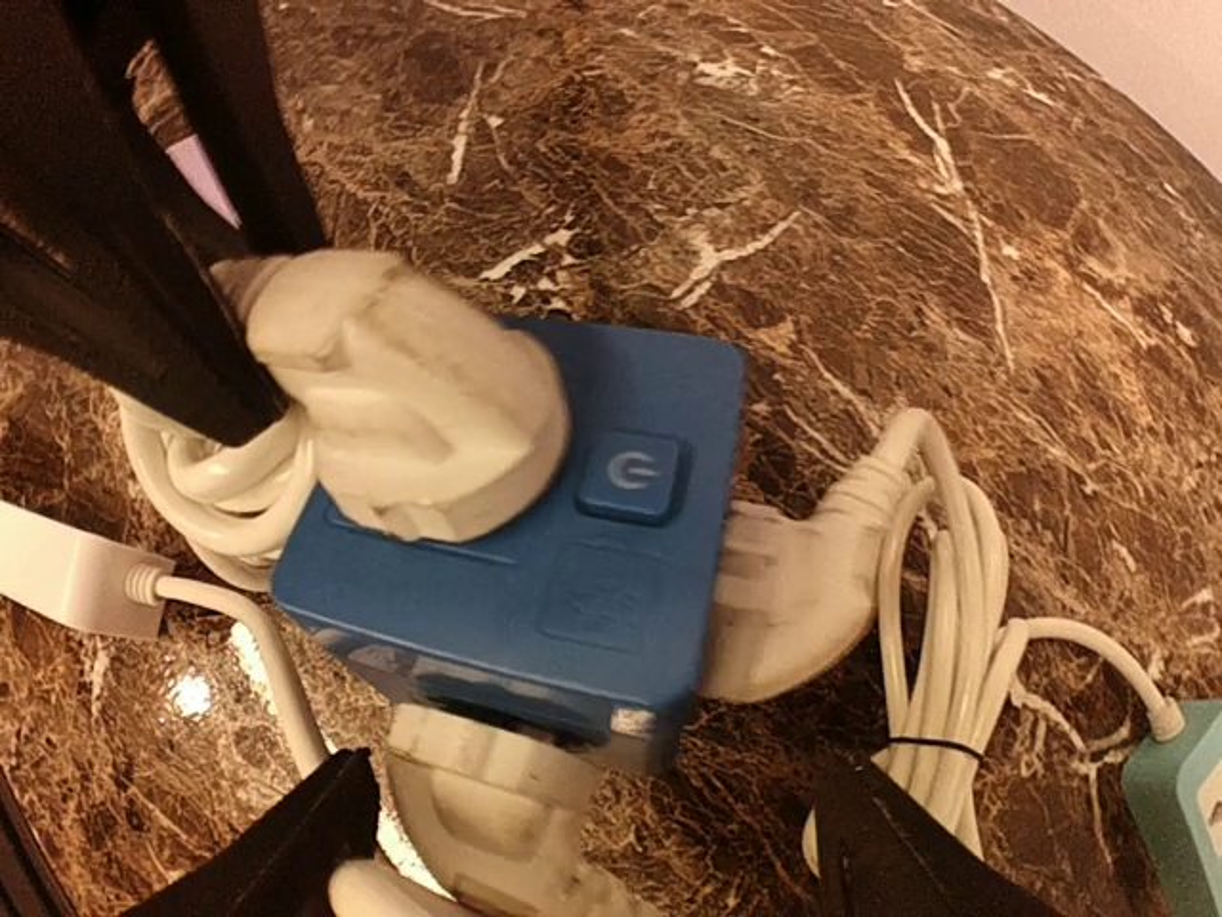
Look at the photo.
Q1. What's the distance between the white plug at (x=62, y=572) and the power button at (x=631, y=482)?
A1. 19.0 cm.

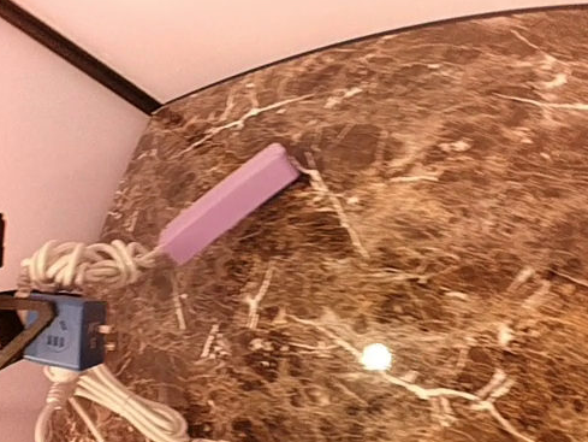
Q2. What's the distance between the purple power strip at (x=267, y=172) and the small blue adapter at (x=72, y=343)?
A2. 24.1 cm.

